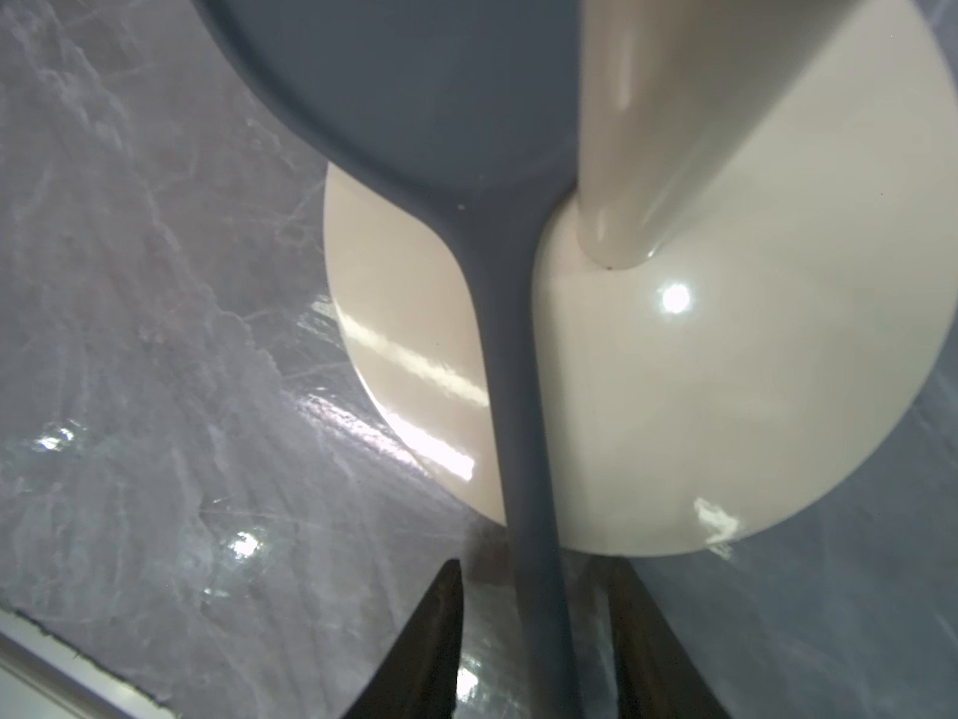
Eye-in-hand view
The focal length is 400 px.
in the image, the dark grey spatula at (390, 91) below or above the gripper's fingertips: above
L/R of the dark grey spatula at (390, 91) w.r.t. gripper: left
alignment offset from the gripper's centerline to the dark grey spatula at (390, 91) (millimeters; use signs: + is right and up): -35, 97
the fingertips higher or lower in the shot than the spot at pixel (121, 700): higher
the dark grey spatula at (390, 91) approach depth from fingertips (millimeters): 48
